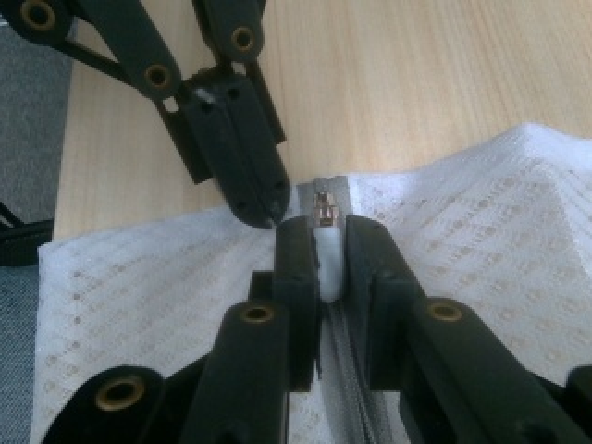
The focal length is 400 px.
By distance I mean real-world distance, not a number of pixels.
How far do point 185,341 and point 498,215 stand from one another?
9.8cm

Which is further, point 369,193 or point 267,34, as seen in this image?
point 267,34

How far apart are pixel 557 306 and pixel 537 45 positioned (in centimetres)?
8.6

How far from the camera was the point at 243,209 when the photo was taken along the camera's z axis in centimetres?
11.1

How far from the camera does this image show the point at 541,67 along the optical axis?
13.1 centimetres

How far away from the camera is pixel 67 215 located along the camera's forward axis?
0.452 ft

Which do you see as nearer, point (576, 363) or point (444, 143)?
point (576, 363)

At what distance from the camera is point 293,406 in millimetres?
92

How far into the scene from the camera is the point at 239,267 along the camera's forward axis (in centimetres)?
12.2

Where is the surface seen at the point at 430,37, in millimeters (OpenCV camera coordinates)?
(46, -64, 139)

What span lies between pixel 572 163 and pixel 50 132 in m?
1.089

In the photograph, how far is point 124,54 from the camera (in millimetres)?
80

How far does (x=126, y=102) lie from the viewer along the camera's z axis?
0.486 feet

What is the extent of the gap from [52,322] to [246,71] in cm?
9.4

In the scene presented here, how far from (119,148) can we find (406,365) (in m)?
0.121

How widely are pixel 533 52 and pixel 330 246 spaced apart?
102 mm

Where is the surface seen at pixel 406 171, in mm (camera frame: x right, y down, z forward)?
(34, -16, 124)

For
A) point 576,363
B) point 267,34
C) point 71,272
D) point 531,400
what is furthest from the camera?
point 267,34

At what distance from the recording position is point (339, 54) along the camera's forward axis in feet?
0.464

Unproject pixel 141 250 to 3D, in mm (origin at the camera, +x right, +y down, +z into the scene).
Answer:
(-49, 9, 126)

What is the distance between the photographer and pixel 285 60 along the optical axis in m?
0.144

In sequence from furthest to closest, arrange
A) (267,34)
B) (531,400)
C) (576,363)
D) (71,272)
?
(267,34) → (71,272) → (576,363) → (531,400)

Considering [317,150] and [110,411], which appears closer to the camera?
[110,411]
